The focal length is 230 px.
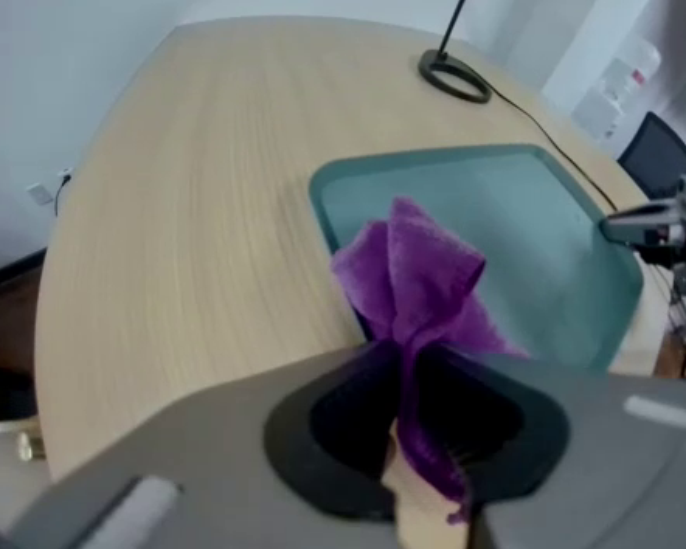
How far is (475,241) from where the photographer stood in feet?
0.528

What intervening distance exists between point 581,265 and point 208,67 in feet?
1.740

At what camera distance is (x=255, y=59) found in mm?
256

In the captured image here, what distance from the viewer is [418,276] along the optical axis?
0.115 metres

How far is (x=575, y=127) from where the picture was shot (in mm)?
327

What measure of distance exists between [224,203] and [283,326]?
9.5cm

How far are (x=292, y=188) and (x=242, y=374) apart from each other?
0.124m

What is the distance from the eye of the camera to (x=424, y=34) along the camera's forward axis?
0.452 metres

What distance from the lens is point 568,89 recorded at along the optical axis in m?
0.547

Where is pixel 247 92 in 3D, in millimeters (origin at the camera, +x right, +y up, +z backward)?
(-121, 202, -216)

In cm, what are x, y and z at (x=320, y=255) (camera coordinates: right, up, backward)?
(-1.4, 1.2, -14.7)

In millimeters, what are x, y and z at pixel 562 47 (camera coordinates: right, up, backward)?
(802, 835, -359)

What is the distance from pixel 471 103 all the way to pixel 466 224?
27.9 cm

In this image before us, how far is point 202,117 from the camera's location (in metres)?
0.193

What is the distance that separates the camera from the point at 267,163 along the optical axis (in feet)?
0.570

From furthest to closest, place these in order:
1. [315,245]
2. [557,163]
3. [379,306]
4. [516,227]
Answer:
[557,163], [516,227], [315,245], [379,306]

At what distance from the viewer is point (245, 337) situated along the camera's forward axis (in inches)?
4.91

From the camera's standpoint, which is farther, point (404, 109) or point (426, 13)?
point (426, 13)

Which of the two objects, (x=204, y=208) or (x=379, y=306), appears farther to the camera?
(x=204, y=208)

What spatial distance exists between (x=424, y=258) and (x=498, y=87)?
55.0 centimetres

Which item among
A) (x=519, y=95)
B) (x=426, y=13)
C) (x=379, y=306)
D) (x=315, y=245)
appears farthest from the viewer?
(x=426, y=13)

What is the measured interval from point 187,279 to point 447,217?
7.28 inches

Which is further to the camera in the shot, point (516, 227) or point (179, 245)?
point (516, 227)
